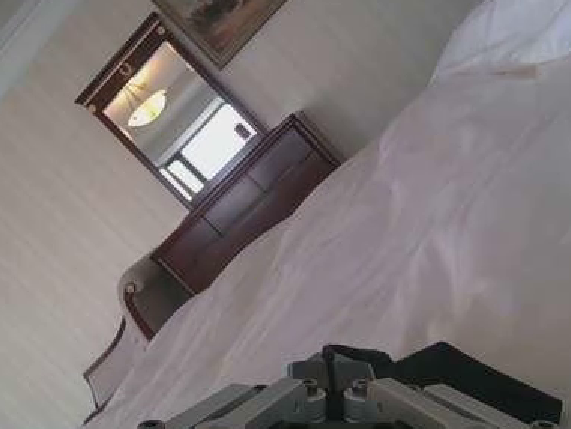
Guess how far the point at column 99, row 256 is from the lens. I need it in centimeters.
388 cm.
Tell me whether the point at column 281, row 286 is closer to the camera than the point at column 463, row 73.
Yes.
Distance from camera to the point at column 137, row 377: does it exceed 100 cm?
Yes.
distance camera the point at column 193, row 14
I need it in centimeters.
352 cm.
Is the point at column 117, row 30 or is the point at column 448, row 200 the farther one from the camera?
The point at column 117, row 30.
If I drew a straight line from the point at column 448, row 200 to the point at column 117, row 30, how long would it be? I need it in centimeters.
344 cm.
